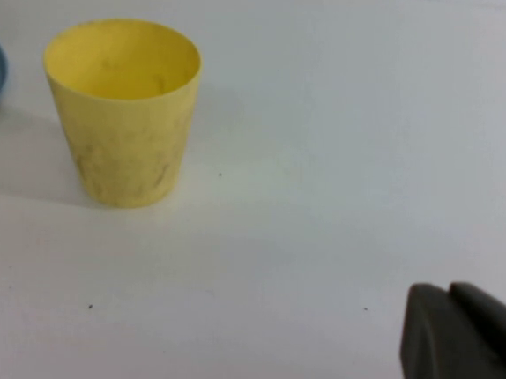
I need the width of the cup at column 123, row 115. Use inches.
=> 2.8 inches
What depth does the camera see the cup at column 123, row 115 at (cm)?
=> 24.8 centimetres
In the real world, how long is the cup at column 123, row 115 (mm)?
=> 103 millimetres
